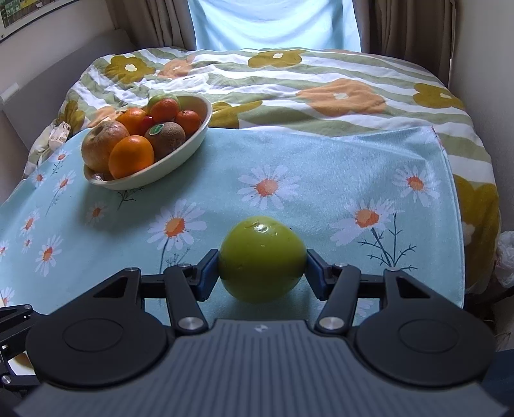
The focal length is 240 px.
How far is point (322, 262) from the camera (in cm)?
11.0
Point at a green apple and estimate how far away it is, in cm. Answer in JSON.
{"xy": [262, 260], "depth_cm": 11.4}
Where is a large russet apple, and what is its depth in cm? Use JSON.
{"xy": [102, 146], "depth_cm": 24.1}
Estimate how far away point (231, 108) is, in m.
0.672
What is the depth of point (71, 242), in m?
0.226
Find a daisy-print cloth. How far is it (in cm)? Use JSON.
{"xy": [321, 167], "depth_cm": 24.0}
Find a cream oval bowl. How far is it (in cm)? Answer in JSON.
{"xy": [196, 141], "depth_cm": 25.8}
